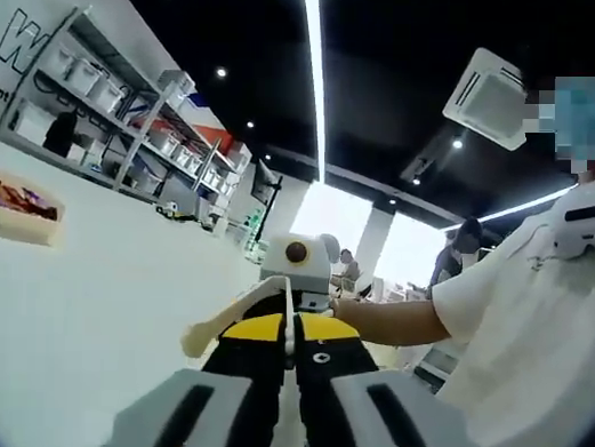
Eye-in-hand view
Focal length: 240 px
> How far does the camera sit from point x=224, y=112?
Its depth is about 4103 millimetres.
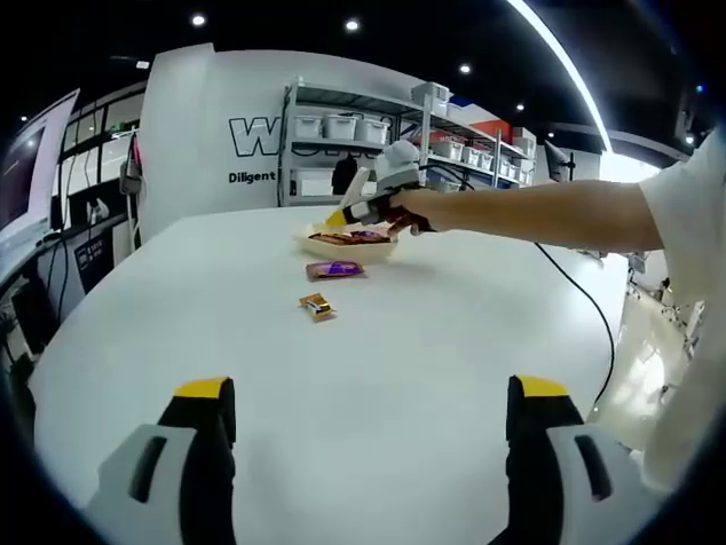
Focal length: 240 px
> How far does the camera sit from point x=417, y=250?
Its depth is about 544 millimetres.
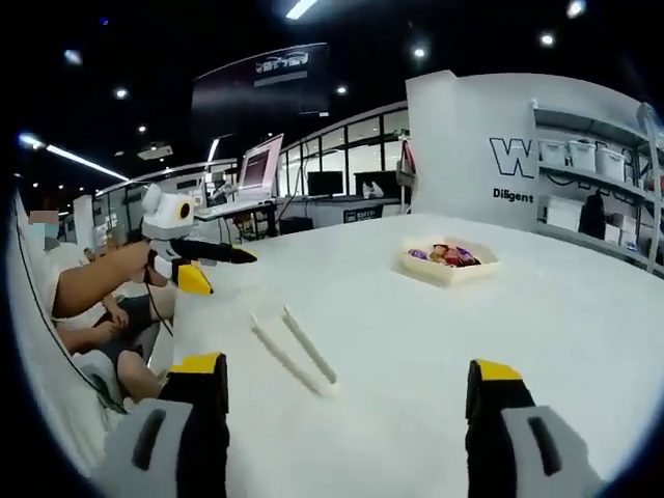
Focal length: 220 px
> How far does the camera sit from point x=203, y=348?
Its depth is about 200 millimetres.
